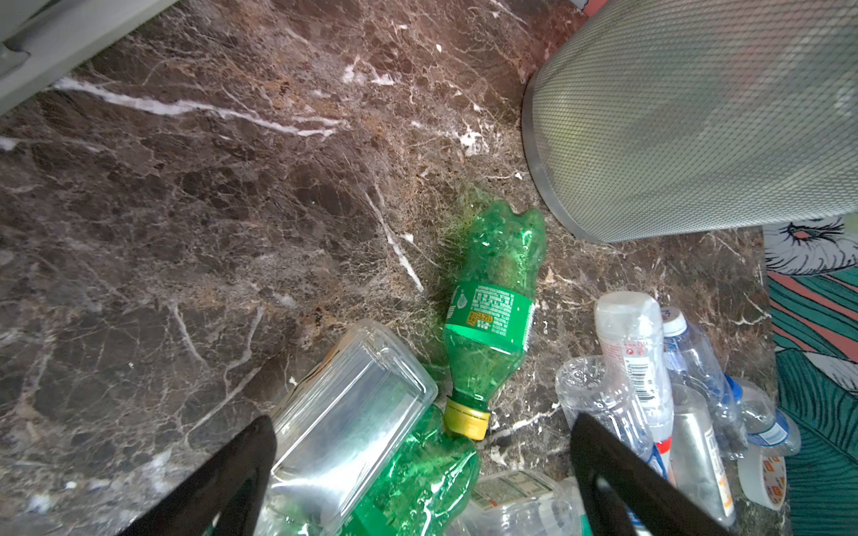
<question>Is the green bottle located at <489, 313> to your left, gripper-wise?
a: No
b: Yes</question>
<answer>a: No</answer>
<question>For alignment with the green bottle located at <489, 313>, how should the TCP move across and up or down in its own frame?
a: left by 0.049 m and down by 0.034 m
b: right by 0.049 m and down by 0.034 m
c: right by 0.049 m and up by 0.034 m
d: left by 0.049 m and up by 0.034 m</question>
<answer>b: right by 0.049 m and down by 0.034 m</answer>
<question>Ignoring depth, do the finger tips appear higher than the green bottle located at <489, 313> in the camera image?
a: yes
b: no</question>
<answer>b: no</answer>
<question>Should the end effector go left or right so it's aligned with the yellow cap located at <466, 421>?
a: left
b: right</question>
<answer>b: right</answer>
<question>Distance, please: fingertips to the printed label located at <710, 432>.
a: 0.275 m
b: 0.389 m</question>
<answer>b: 0.389 m</answer>
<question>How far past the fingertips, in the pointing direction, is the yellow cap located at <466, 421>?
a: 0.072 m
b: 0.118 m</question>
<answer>a: 0.072 m</answer>
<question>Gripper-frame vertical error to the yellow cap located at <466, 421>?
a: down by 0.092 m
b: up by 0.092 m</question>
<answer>a: down by 0.092 m</answer>
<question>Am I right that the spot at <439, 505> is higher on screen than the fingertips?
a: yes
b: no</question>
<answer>b: no</answer>
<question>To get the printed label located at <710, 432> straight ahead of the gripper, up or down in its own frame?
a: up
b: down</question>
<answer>b: down</answer>
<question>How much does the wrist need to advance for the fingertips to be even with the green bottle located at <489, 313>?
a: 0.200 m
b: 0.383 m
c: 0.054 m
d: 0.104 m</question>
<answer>d: 0.104 m</answer>
